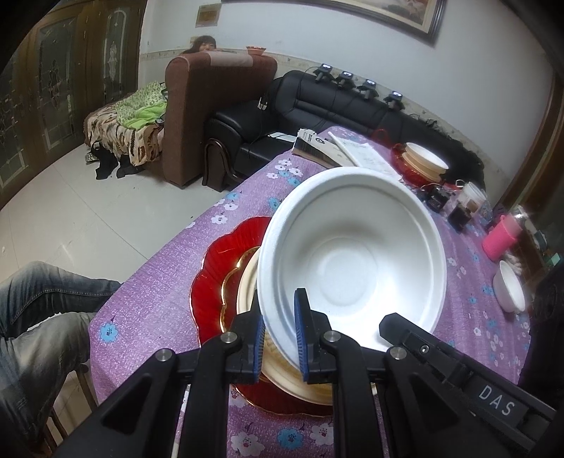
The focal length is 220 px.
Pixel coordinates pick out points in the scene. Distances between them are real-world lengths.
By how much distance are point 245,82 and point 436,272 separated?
1544 millimetres

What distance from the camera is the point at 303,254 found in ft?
0.442

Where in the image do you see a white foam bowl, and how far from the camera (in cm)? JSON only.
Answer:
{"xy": [352, 254], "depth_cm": 14.9}

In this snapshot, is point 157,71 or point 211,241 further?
point 157,71

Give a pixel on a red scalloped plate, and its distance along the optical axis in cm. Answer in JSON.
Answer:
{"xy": [219, 275], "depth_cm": 17.4}

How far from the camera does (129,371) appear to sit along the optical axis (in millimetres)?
120

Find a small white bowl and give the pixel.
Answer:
(509,292)

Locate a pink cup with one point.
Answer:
(500,236)

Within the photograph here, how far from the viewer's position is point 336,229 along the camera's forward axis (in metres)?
0.143

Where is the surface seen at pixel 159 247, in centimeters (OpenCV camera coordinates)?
(-63.1, 5.0, 101.7)

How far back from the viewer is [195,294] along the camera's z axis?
0.151 m

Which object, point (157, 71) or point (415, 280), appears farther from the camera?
point (157, 71)

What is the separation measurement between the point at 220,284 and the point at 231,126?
115.4cm

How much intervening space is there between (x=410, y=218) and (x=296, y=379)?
5.07 inches

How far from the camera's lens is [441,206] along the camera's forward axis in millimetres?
439

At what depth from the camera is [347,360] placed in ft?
0.204

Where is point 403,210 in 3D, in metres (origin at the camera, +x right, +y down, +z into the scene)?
(0.084, -0.019, 0.131)

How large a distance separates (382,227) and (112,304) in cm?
24.1

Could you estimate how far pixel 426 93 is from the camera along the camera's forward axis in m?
1.057

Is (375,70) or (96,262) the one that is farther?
(375,70)

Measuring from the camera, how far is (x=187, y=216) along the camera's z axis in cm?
120.5
